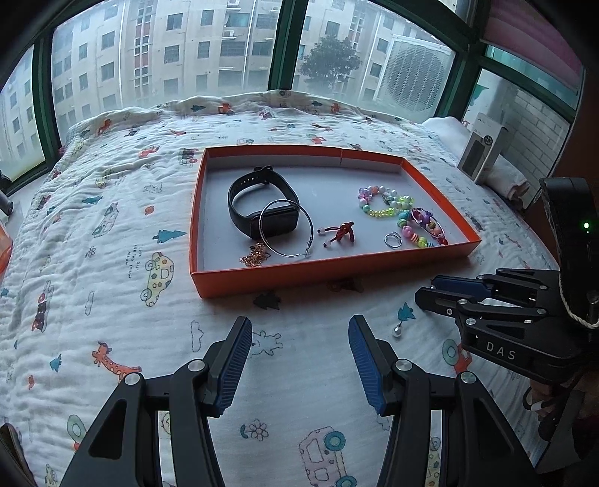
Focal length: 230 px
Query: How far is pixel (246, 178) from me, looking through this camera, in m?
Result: 0.232
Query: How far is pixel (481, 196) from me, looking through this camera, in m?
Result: 0.393
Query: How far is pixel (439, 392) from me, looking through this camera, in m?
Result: 0.062
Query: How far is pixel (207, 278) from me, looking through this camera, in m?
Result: 0.136
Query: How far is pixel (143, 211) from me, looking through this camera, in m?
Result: 0.201
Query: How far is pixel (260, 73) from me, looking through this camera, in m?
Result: 0.403
